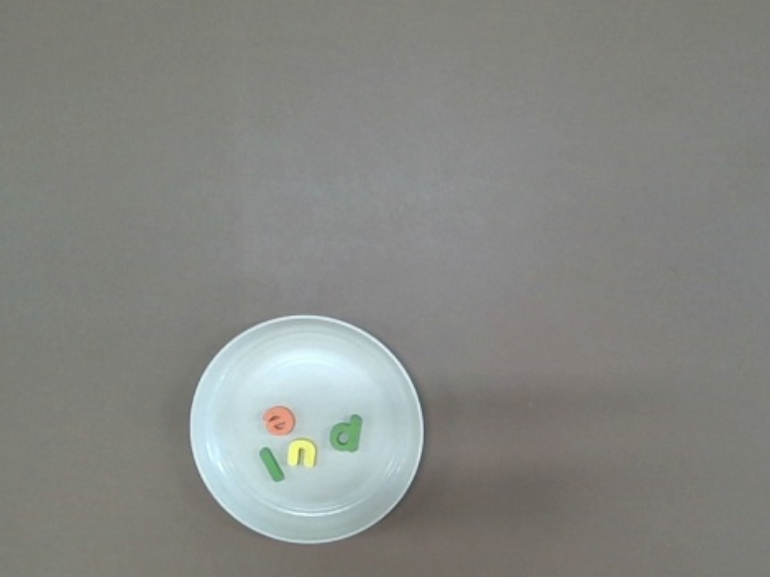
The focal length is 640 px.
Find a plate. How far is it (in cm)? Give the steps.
Position in the image: (307, 410)
Endpoints: (191, 429), (422, 429)
Size in the image = 422 - 191 = 231 px
Actual size ≈ 19.7 cm
Distance = focal length × actual size / size in the image = 640 × 19.7 / 231 = 54.6 cm
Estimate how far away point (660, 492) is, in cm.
57.5
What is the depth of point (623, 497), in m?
0.57
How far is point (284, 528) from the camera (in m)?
0.56
